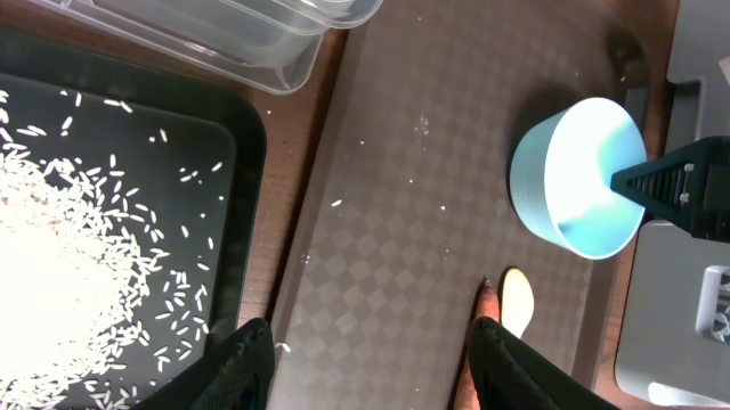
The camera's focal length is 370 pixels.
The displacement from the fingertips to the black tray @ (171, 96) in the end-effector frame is 9.6 centimeters left, 4.1 centimeters up and 11.6 centimeters forward.
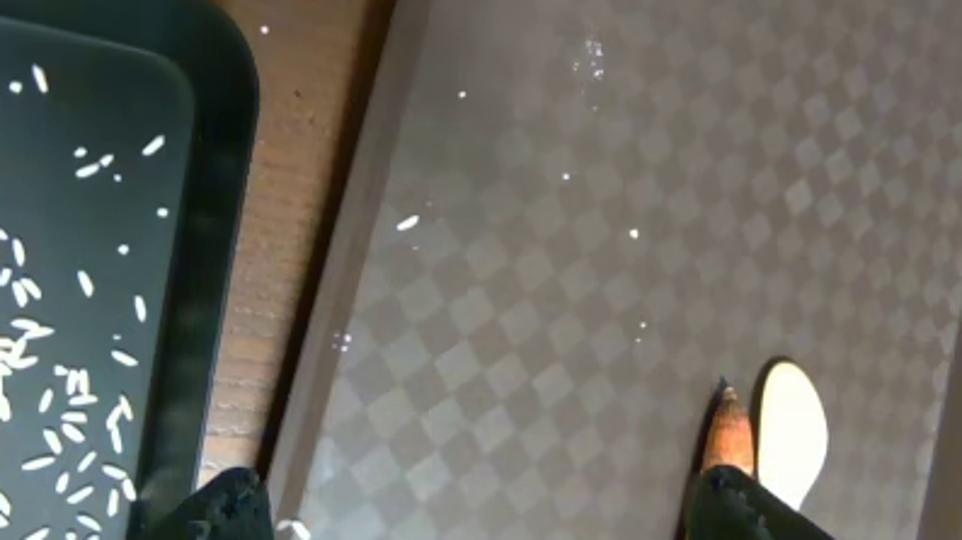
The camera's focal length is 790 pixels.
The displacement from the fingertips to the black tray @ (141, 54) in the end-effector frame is 8.6 centimeters left, 2.3 centimeters up and 13.2 centimeters forward.
